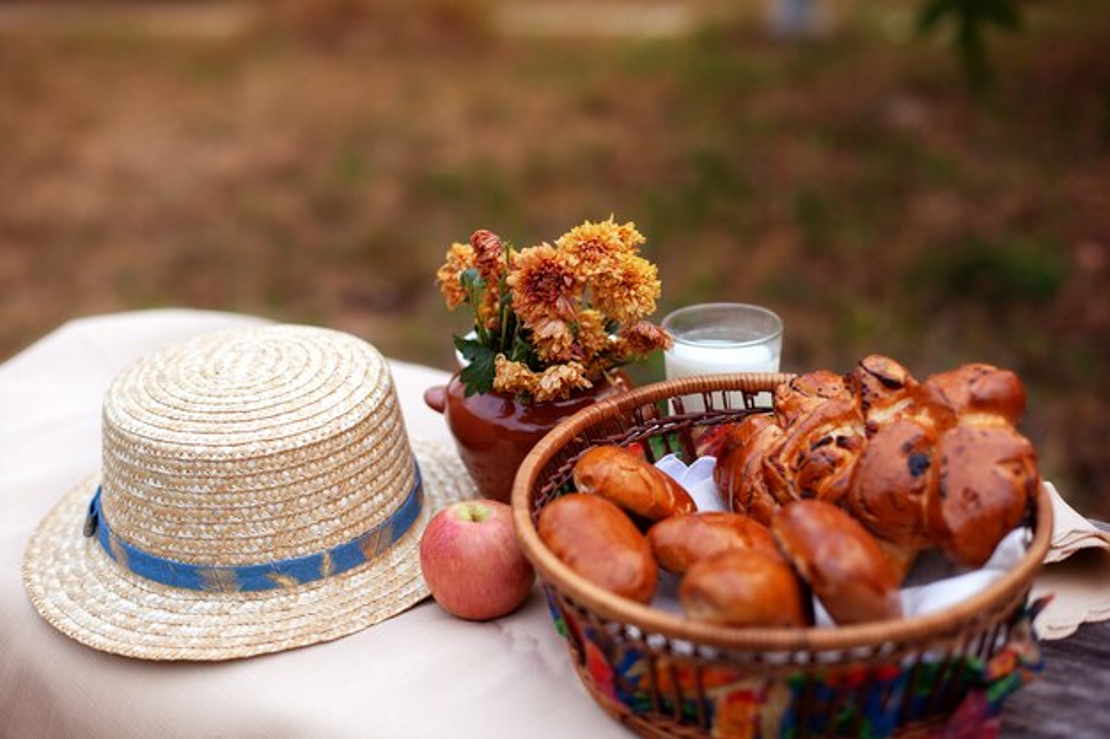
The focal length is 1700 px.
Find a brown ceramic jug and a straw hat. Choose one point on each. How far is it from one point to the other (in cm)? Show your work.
Brown ceramic jug: at (506, 427), depth: about 118.4 cm
Straw hat: at (243, 500), depth: about 113.9 cm
Difference across the image: about 18.1 cm
Depth difference = 118.4 - 113.9 = 4.5 cm
Straight-line distance = sqrt(difference across the image^2 + depth difference^2) = sqrt(18.1^2 + 4.5^2) = 18.7 cm
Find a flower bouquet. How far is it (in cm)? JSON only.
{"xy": [541, 339], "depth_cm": 114.5}
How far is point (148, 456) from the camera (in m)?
1.139
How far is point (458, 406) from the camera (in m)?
1.206
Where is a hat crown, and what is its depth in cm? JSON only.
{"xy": [254, 447], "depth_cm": 113.2}
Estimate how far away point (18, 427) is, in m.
1.453
